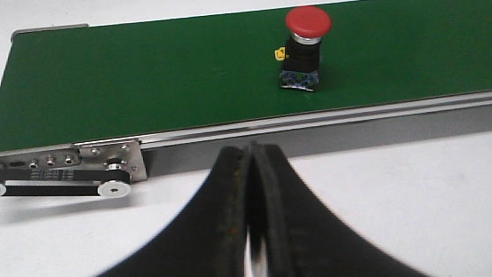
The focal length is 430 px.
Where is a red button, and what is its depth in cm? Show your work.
Location: (309, 20)
Edge pixels: (286, 21), (331, 21)
Size in the image = 331 - 286 = 45 px
Real size: about 3.7 cm
Depth = focal length * real size / size in the image = 430 * 3.7 / 45 = 35.4 cm
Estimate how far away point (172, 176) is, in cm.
42.4
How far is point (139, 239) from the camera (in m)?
0.38
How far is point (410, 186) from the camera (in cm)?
41.7
